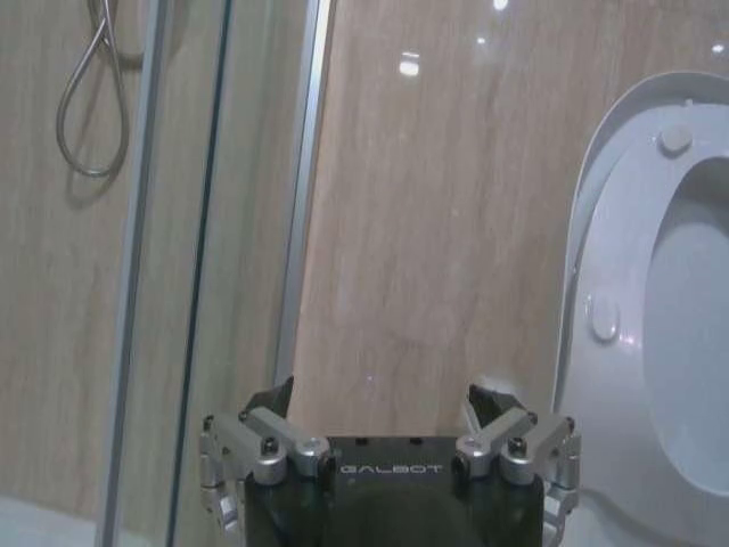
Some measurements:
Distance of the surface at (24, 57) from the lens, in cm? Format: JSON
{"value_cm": 85.9}
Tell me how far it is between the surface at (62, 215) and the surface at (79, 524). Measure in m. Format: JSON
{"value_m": 0.544}
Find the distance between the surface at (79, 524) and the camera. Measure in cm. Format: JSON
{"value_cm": 86.0}
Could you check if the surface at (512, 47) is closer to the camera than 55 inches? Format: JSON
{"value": true}
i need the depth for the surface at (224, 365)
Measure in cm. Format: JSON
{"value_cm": 53.9}
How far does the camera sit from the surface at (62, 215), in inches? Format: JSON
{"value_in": 33.6}
